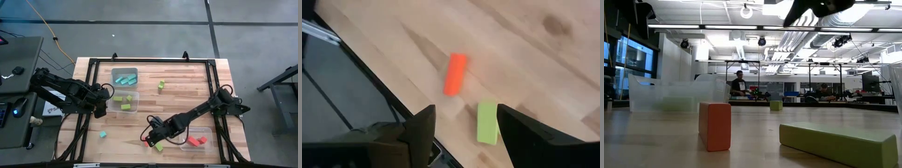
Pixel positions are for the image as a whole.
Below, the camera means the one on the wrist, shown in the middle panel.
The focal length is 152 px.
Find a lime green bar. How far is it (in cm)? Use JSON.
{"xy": [487, 122], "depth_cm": 22.1}
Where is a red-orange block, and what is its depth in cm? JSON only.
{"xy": [454, 73], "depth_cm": 21.6}
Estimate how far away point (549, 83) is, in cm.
19.6
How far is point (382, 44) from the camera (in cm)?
29.8
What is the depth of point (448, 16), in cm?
23.6
